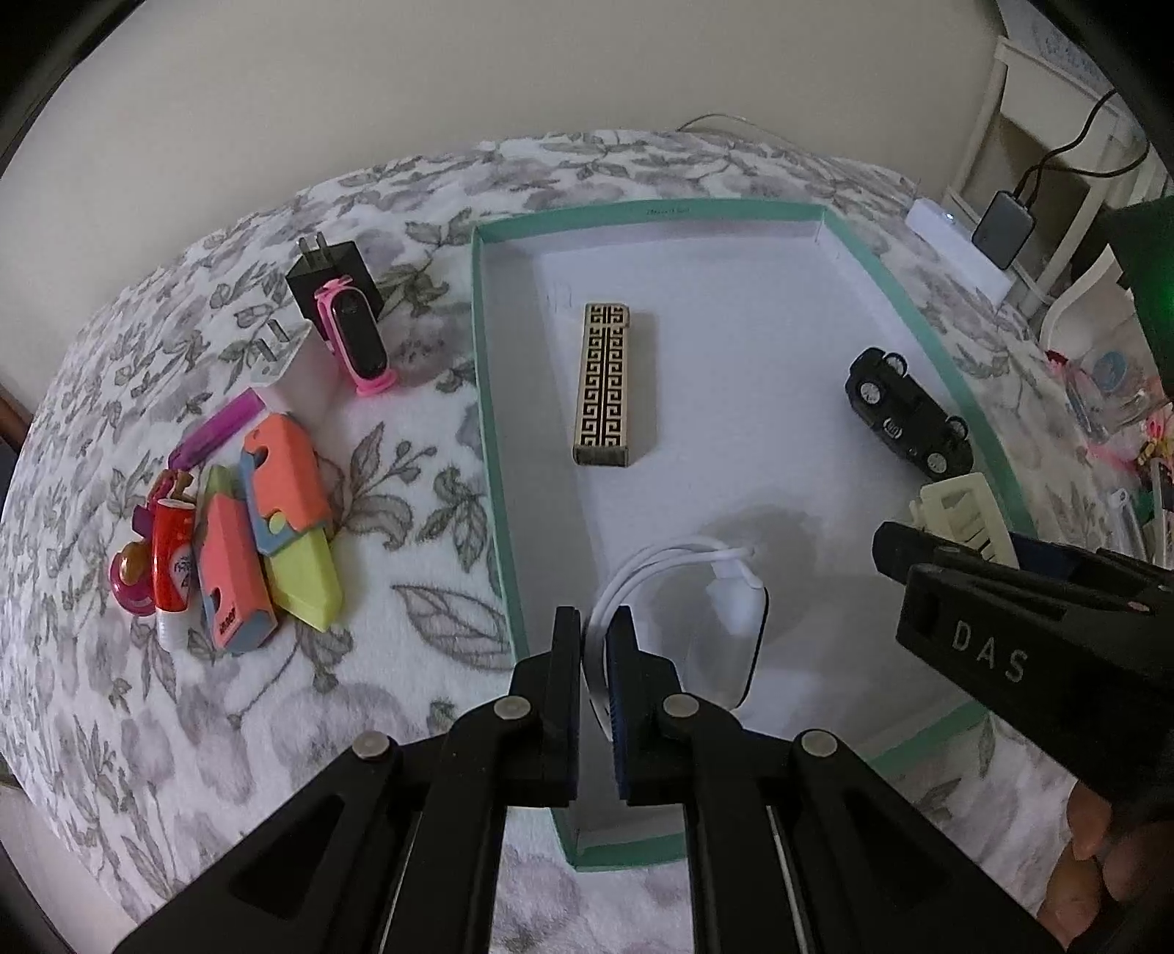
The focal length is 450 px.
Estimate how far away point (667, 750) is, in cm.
6.8
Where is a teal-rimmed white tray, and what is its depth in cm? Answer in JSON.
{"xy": [492, 412], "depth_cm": 18.1}
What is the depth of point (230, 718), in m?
0.14
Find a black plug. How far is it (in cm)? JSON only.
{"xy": [331, 272], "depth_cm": 18.6}
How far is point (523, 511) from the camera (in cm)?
17.6
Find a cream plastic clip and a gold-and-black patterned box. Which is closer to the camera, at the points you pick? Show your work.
Cream plastic clip: pixel (954, 507), depth: about 13.3 cm
Gold-and-black patterned box: pixel (606, 386), depth: about 17.9 cm
Comparison: 13.3 < 17.9
Closer: cream plastic clip
